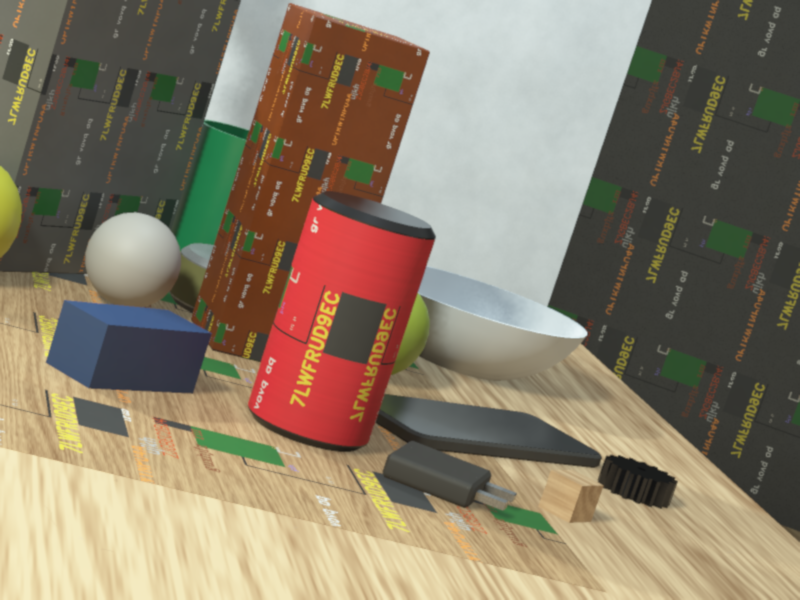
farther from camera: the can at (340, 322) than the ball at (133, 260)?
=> No
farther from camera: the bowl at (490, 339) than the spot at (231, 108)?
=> No
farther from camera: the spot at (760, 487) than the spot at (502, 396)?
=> Yes
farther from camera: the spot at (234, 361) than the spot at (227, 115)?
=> No
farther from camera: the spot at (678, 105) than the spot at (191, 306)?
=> Yes
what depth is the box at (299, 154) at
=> Approximately 4 feet
